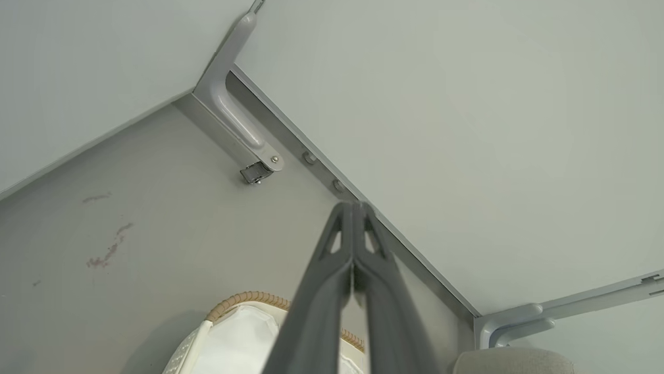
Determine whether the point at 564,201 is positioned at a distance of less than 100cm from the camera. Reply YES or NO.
YES

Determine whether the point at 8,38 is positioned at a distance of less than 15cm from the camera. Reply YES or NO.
NO

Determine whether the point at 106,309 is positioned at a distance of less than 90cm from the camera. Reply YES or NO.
YES

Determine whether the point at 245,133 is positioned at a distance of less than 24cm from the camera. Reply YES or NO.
NO

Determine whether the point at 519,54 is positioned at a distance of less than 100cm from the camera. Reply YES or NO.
YES

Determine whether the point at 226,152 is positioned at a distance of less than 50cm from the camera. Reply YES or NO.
NO

